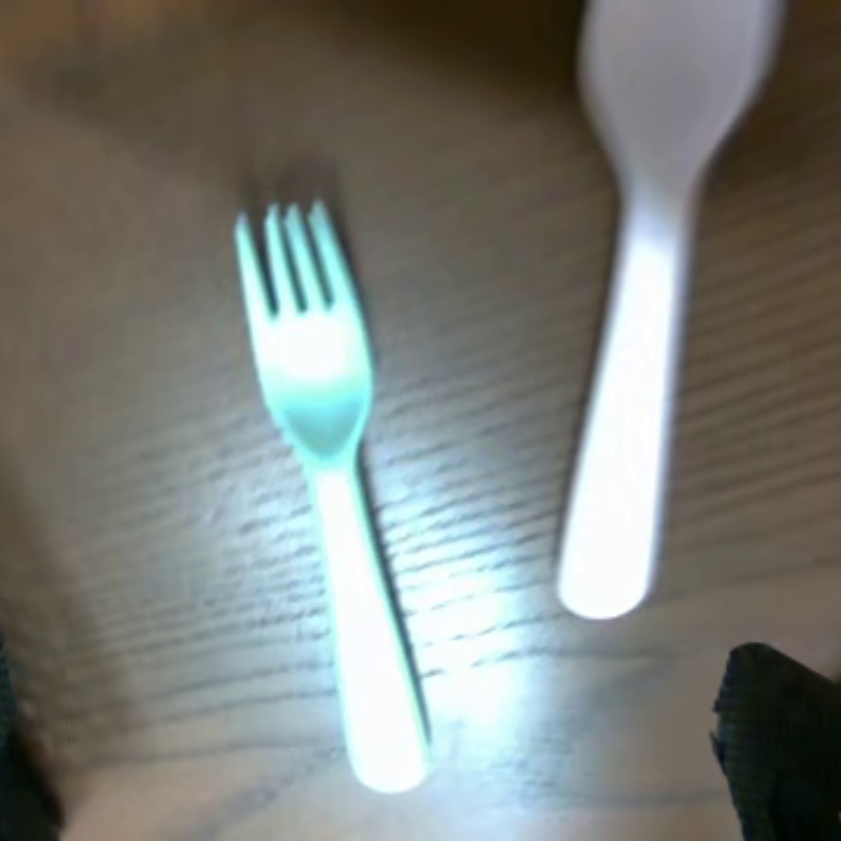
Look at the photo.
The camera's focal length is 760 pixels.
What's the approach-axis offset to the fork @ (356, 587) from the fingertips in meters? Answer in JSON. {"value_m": 0.087}
